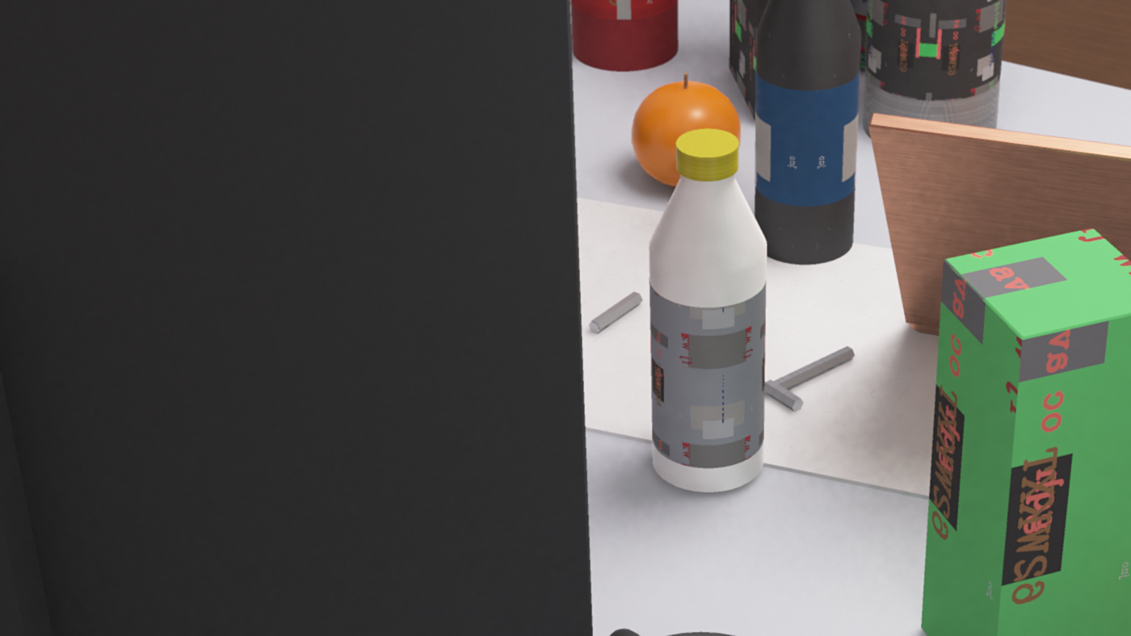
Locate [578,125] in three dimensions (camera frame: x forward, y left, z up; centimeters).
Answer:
(151.9, -0.8, 13.0)

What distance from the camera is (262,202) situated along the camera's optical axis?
0.809 metres

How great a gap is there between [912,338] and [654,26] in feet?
1.296

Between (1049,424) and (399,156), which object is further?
(1049,424)

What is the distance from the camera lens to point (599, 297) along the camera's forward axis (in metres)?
1.322

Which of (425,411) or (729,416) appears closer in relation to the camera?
(425,411)

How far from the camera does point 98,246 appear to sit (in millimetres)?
828

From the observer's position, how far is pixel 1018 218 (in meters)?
1.131

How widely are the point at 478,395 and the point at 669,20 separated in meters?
0.787

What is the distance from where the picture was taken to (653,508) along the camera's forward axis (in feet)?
3.767

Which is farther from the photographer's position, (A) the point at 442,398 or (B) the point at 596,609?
(B) the point at 596,609

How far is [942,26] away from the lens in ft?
4.642

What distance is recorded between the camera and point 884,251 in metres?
1.356

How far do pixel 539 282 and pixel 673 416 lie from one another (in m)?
0.338

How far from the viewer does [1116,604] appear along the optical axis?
0.995 metres

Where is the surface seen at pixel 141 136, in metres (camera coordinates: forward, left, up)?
(0.801, 0.150, 0.064)

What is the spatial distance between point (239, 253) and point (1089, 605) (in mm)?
415
